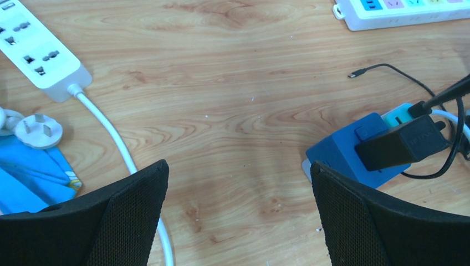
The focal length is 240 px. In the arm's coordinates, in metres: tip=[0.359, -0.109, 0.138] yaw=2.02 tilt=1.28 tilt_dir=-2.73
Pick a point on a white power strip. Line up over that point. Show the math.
White power strip: pixel (31, 47)
Spot straight below the gripper: (222, 196)
Offset right in the image ≈ -0.216 m
Offset up in the image ≈ 0.140 m
Image right, in the arm's axes = (cos(yaw), sin(yaw)) = (cos(2.02), sin(2.02)) = (-0.434, 0.901)
Image up, in the arm's axes = (-sin(yaw), cos(yaw)) = (-0.901, -0.434)
Move = offset right * image right + offset up * image up = -0.216 * (-0.434, 0.901) + 0.140 * (-0.901, -0.434) = (-0.032, -0.255) m
New position = tip + move = (0.359, -0.109) + (-0.032, -0.255) = (0.327, -0.364) m
Distance to move = sqrt((-0.032)^2 + (-0.255)^2) = 0.257 m
Lined up already (within 0.02 m)? 0.257 >= 0.02, so no
